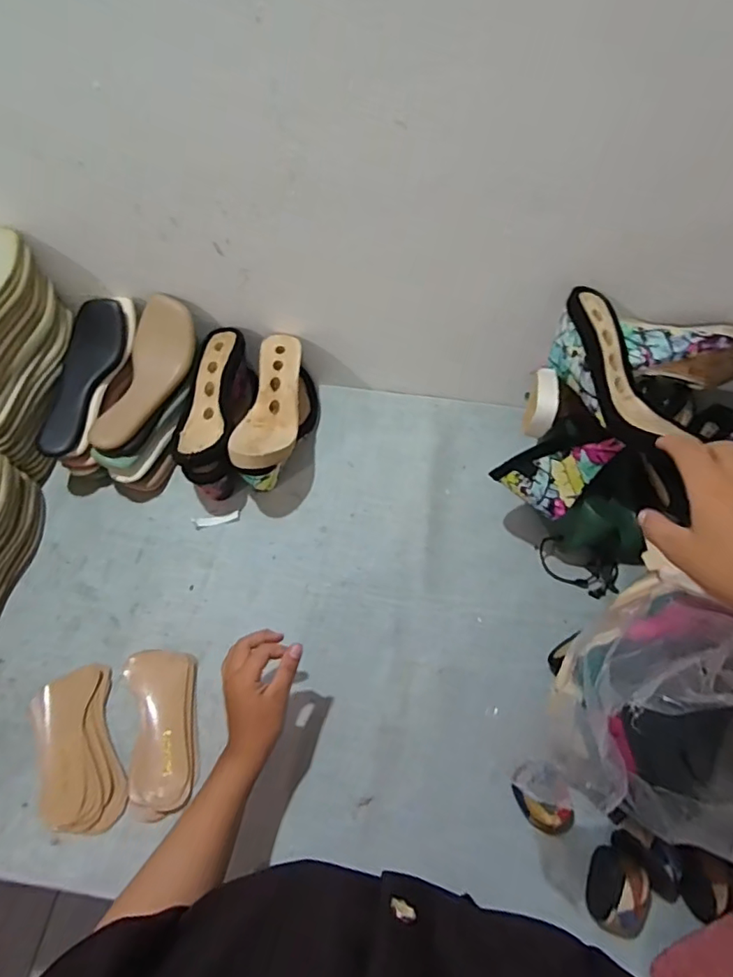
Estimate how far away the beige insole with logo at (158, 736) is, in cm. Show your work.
Edges: (161, 650), (160, 820)
Physical size: about 19.3 cm
Size in the image = sqrt((161 - 160)^2 + (820 - 650)^2) = 170 px
Focal length: about 540 px
Distance from the camera = focal length * physical size / size in the image = 540 * 19.3 / 170 = 61.3 cm
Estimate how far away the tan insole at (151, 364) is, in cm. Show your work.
Edges: (178, 299), (112, 452)
Physical size: about 23.1 cm
Size in the image = sqrt((178 - 112)^2 + (452 - 299)^2) = 167 px
Distance from the camera = focal length * physical size / size in the image = 540 * 23.1 / 167 = 74.7 cm
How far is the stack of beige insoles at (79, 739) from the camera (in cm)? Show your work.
Edges: (80, 668), (92, 835)
Physical size: about 18.9 cm
Size in the image = sqrt((92 - 80)^2 + (835 - 668)^2) = 167 px
Distance from the camera = focal length * physical size / size in the image = 540 * 18.9 / 167 = 61.1 cm
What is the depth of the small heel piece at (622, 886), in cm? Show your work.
Edges: (615, 848), (616, 936)
Physical size: about 8.7 cm
Size in the image = sqrt((616 - 615)^2 + (936 - 848)^2) = 88 px
Distance from the camera = focal length * physical size / size in the image = 540 * 8.7 / 88 = 53.4 cm
